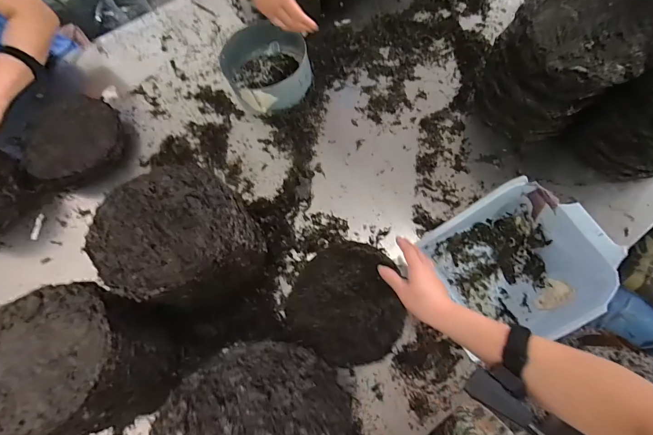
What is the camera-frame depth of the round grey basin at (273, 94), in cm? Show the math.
Opposite edges: (220, 67), (311, 67)
Real size across the line of sight ≈ 21.2 cm
Size in pixels = 311 - 220 = 91 px
Focal length ≈ 340 px
Distance from the camera = focal length * real size / size in pixels = 340 * 21.2 / 91 = 79.2 cm
